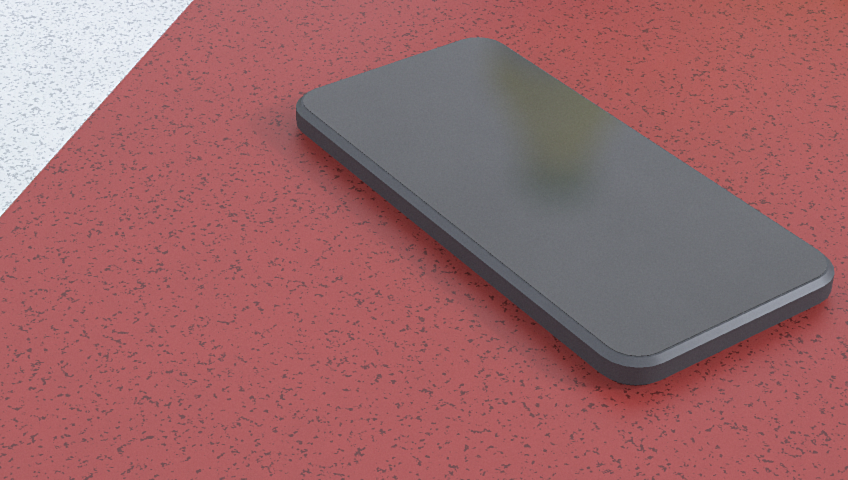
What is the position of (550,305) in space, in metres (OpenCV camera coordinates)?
(0.029, 0.015, 0.408)

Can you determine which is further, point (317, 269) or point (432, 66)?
point (432, 66)

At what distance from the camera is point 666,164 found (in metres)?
0.458

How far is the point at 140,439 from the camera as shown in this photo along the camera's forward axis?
380 millimetres

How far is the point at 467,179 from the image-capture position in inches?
17.76

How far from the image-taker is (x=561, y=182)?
45.1 cm

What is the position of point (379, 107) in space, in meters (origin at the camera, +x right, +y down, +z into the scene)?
(-0.012, -0.036, 0.480)

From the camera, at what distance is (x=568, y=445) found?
380 mm

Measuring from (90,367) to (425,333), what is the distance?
0.077m

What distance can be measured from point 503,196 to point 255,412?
9.5 centimetres

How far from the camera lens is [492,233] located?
43.1 cm

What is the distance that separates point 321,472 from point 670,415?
7.9 centimetres

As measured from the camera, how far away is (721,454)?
1.242 ft

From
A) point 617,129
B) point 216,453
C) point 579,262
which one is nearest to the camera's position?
point 216,453

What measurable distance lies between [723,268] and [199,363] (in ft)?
0.414

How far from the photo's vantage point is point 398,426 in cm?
38.5

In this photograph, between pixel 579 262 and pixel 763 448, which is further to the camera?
pixel 579 262
